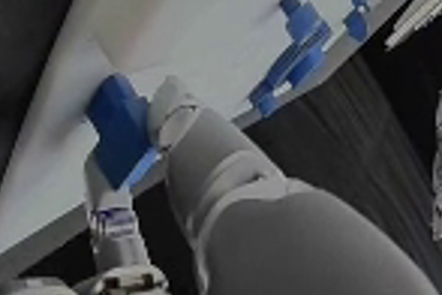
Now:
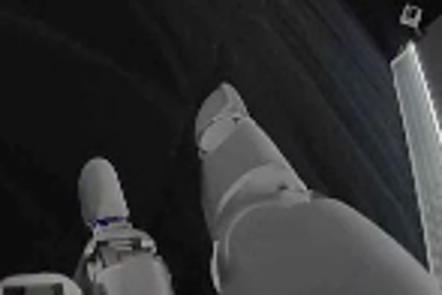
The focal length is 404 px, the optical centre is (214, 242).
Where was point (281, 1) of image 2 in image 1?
[394, 201]
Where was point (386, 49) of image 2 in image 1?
out of view
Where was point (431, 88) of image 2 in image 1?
out of view
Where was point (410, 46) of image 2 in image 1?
out of view
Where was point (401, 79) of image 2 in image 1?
out of view
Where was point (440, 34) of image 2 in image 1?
out of view
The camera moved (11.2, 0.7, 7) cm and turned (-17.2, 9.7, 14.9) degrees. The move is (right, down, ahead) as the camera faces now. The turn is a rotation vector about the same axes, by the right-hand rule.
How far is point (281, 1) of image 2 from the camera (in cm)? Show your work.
Match in image 1: (394, 201)
Lens distortion: too large to triangulate
Depth by eye ≈ 173.6 cm
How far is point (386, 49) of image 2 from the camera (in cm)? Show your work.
Match in image 1: out of view, so can't triangulate
Depth by eye ≈ 308.0 cm
